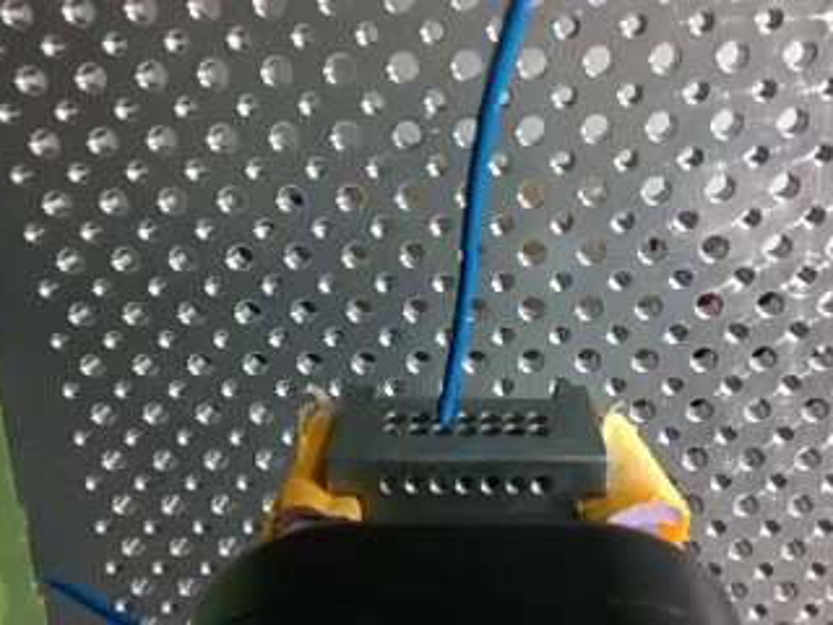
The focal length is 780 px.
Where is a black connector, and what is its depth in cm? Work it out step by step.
Position in the image: (467, 485)
Edge pixels: (326, 454), (605, 454)
Size in the image = 605 - 326 = 279 px
Physical size: about 4.4 cm
Distance = focal length * physical size / size in the image = 780 * 4.4 / 279 = 12.3 cm
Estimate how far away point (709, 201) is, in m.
0.26
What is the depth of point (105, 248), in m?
0.27
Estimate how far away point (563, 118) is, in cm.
24.7
